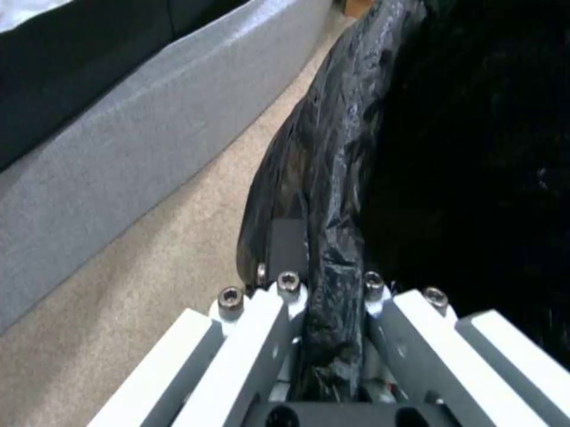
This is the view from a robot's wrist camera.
From the viewpoint of this photo, pixel (56, 42) is 0.268 metres away.
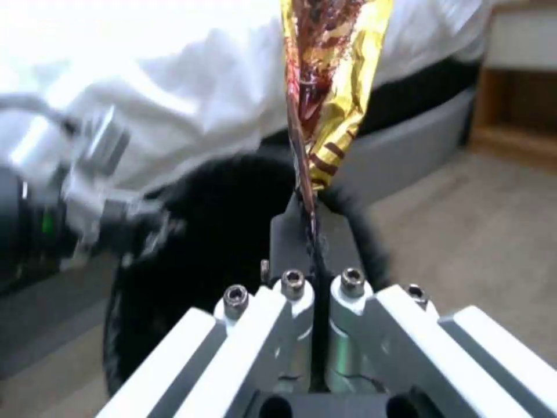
From the viewpoint of this photo, pixel (509, 85) is 1.198 metres away.
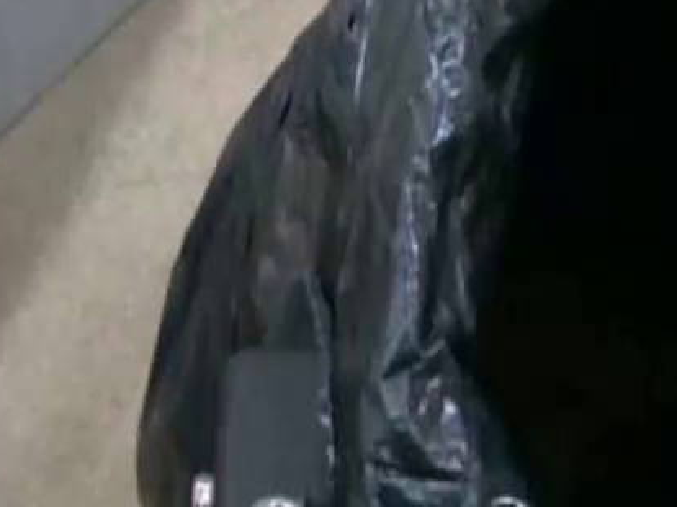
From the viewpoint of this photo, pixel (404, 399) is 0.097 metres away.
